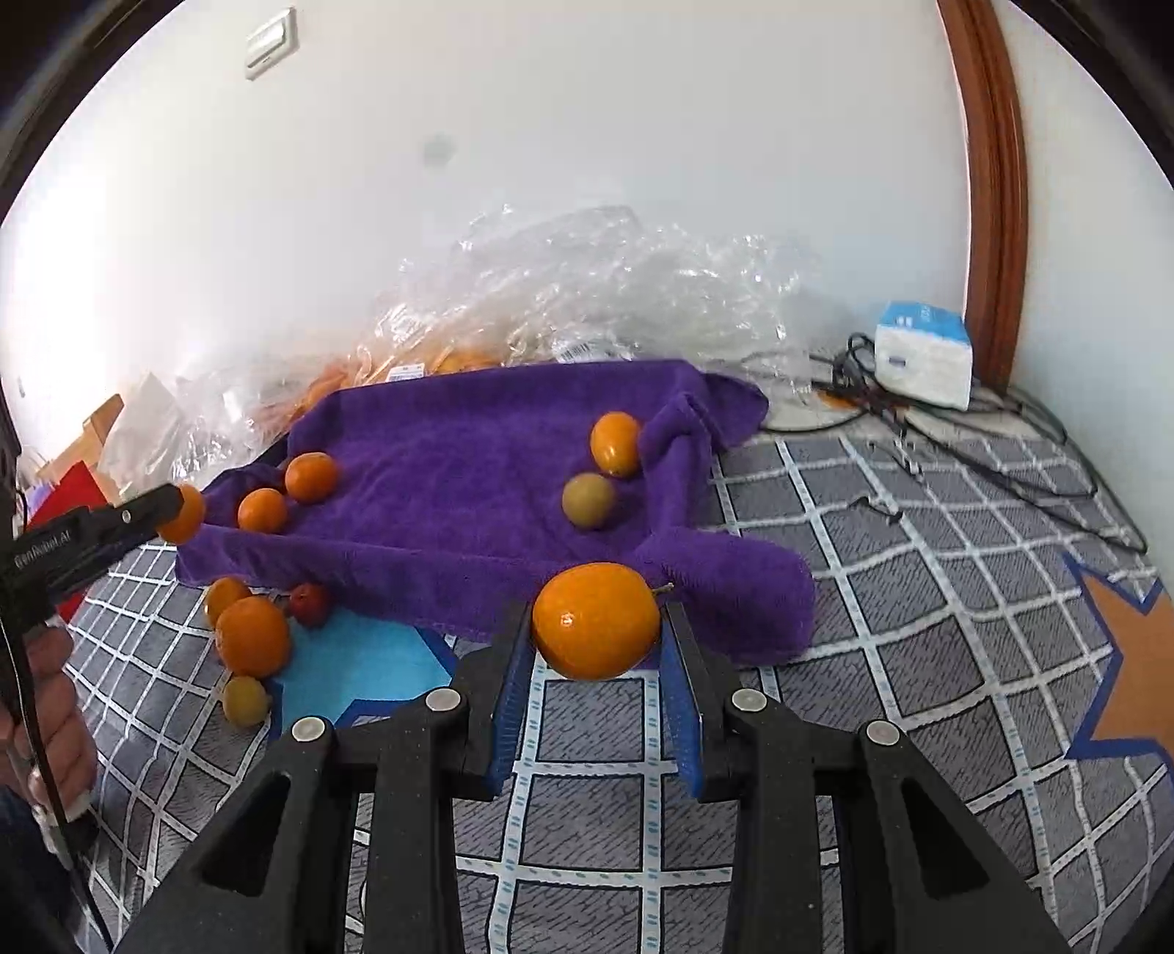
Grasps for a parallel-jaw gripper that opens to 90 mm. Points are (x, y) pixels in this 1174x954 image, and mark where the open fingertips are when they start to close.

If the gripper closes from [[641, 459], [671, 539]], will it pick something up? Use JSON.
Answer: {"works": false, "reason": "misses"}

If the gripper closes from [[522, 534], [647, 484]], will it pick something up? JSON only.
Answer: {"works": false, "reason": "blocked"}

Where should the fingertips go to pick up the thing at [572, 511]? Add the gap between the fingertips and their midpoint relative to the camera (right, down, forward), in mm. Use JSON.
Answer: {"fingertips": [[542, 541], [635, 489]], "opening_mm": 56, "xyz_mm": [-3, 7, 223]}

